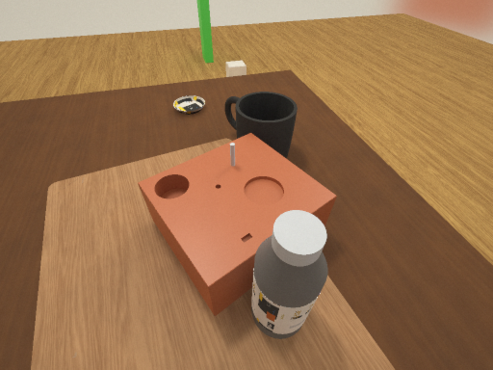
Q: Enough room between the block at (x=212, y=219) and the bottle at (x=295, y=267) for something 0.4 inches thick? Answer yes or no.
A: no
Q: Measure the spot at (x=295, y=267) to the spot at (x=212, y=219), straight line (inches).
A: 3.9 inches
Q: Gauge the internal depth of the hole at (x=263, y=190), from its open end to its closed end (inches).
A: 0.2 inches
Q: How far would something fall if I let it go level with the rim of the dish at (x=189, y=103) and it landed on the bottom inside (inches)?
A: 0.3 inches
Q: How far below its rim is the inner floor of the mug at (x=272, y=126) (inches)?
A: 2.7 inches
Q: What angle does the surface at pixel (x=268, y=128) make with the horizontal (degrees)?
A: 90 degrees
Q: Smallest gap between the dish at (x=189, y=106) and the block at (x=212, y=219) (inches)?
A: 7.0 inches
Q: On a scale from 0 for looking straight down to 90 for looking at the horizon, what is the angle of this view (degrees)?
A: 44 degrees
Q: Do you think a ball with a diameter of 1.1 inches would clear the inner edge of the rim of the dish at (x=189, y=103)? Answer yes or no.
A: yes
